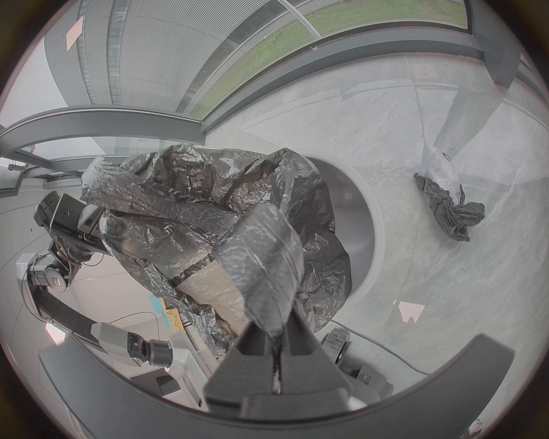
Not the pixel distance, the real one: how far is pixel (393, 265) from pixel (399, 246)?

Approximately 4.9 cm

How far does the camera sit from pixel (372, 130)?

Approximately 28.7 cm

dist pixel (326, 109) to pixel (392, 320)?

Approximately 61.2 cm

